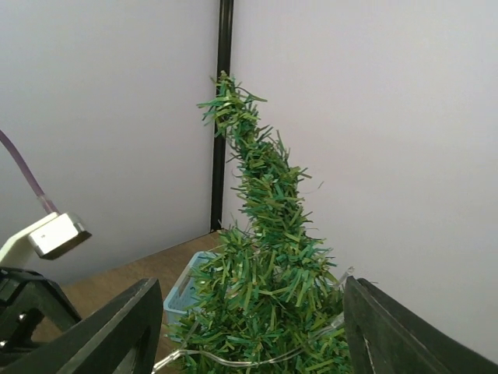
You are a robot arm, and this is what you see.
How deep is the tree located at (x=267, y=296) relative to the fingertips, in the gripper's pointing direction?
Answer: 67 mm
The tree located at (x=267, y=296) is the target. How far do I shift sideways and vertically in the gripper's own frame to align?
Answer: Right 10 mm / down 67 mm
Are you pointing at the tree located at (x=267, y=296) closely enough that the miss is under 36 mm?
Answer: Nope
